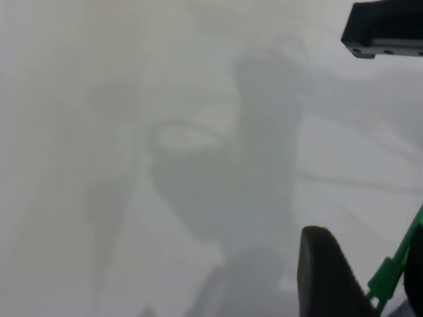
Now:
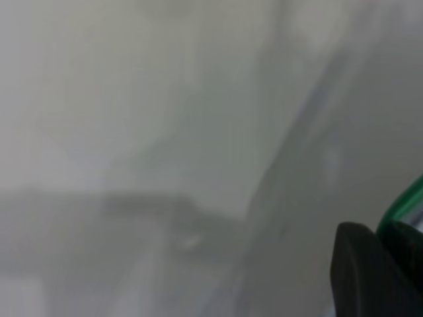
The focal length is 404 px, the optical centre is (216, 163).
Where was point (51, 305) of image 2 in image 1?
out of view
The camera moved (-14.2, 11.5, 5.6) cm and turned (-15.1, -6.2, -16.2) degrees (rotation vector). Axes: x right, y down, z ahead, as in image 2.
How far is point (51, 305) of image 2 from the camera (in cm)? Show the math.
Match in image 1: out of view, so can't triangulate
Depth by eye ≈ 16.4 cm
